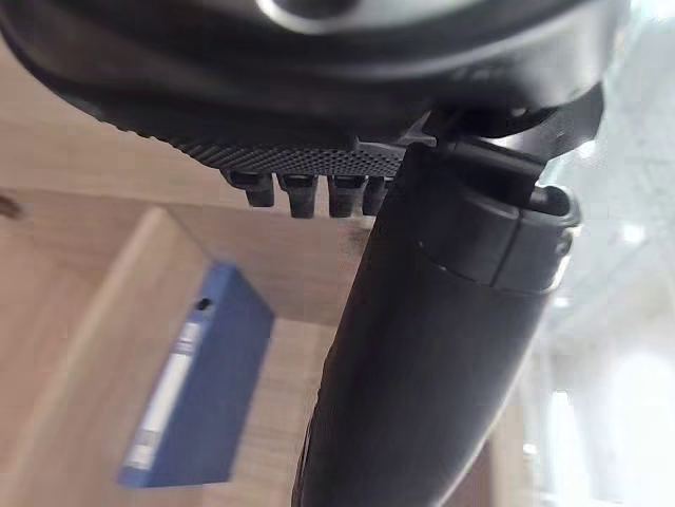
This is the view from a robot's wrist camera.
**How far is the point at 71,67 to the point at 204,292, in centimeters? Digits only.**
44.0

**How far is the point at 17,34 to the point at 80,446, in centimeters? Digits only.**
38.4

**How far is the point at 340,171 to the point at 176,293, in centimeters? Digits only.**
37.2

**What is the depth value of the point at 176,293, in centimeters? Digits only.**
39.8

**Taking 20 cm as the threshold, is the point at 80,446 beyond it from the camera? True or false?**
True

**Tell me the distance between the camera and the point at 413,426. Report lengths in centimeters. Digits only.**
6.7

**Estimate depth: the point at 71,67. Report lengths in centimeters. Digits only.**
4.0

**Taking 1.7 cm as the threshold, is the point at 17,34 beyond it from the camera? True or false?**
True

